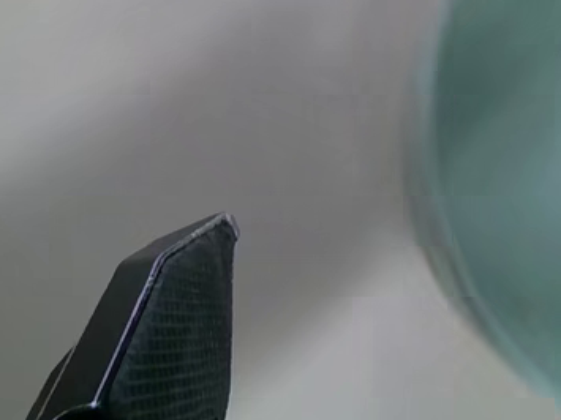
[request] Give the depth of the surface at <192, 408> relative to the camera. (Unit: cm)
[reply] 8cm
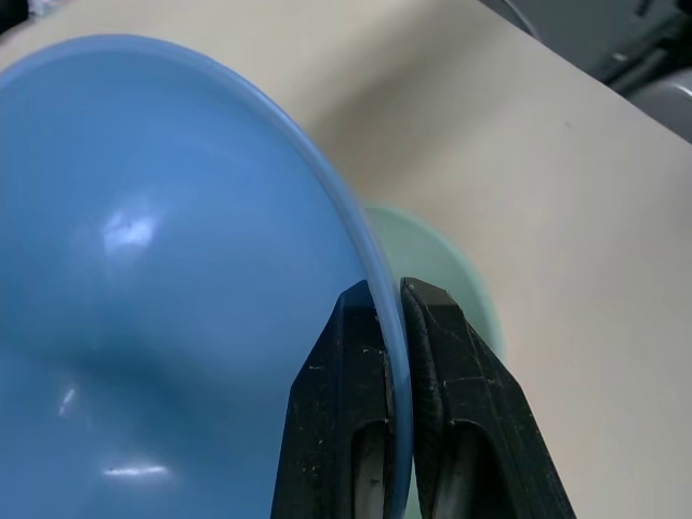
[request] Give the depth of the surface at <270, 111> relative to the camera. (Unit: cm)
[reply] 8cm
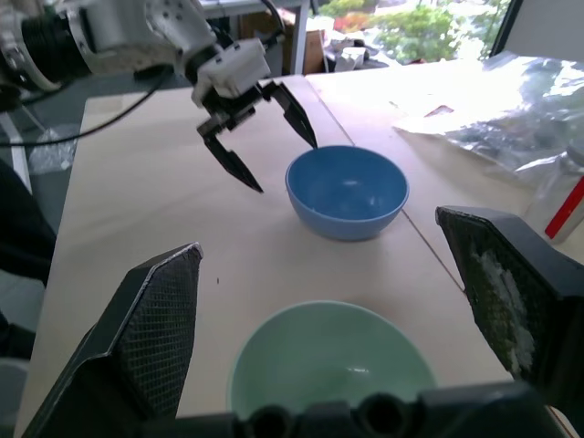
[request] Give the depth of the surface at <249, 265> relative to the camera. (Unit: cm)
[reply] 35cm
